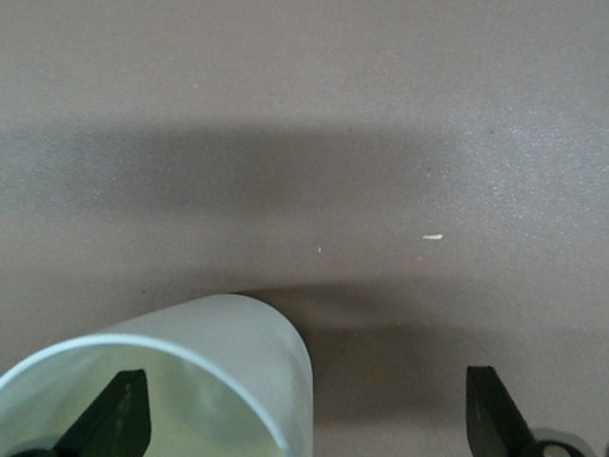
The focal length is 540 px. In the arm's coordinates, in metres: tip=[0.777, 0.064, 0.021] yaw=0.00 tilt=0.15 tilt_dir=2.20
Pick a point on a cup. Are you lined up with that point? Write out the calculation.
Cup: pixel (223, 359)
Going straight down, the gripper lands at: (307, 375)
Gap right in the image ≈ -0.010 m
Gap up in the image ≈ 0.021 m
Image right, in the arm's axes = (cos(yaw), sin(yaw)) = (cos(0.00), sin(0.00)) = (1.000, 0.000)
Image up, in the arm's axes = (-sin(yaw), cos(yaw)) = (0.000, 1.000)
Move = gap right * image right + gap up * image up = -0.010 * (1.000, 0.000) + 0.021 * (0.000, 1.000) = (-0.010, 0.021) m
Goal = tip + move = (0.777, 0.064) + (-0.010, 0.021) = (0.767, 0.085) m
Distance to move = sqrt((-0.010)^2 + 0.021^2) = 0.023 m
Lined up (within 0.02 m)? 0.023 >= 0.02, so no
